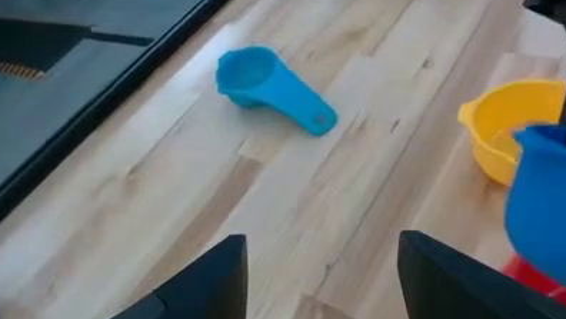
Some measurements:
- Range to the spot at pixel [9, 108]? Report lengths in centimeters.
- About 236.0 cm.
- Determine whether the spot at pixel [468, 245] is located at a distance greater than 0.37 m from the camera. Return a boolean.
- False
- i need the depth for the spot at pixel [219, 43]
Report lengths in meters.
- About 0.525 m.
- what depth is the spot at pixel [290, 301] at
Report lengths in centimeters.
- About 29.2 cm.
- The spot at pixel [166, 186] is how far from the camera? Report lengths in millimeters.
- About 397 mm.
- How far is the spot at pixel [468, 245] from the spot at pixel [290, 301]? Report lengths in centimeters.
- About 11.5 cm.
